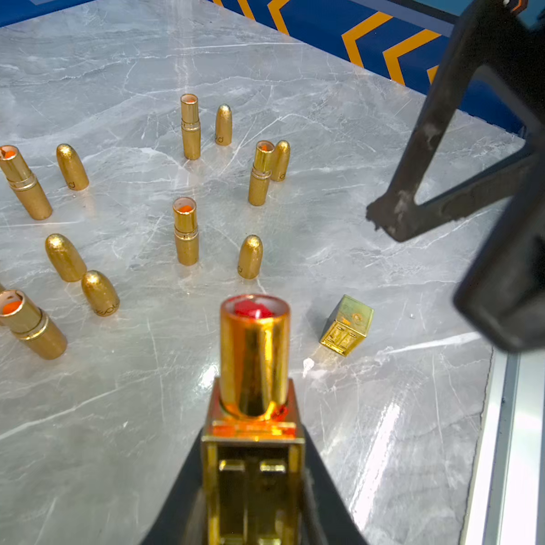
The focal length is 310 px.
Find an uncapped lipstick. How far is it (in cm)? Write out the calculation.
Pixel: (255, 359)
Edge pixels: (206, 419), (299, 419)
Size in pixels = 299 − 206 = 93 px
Real size ≈ 2.2 cm
Distance from the camera = focal length × real size / size in pixels = 310 × 2.2 / 93 = 7.3 cm
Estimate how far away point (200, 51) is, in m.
0.467
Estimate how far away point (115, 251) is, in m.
0.260
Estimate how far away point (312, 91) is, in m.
0.442
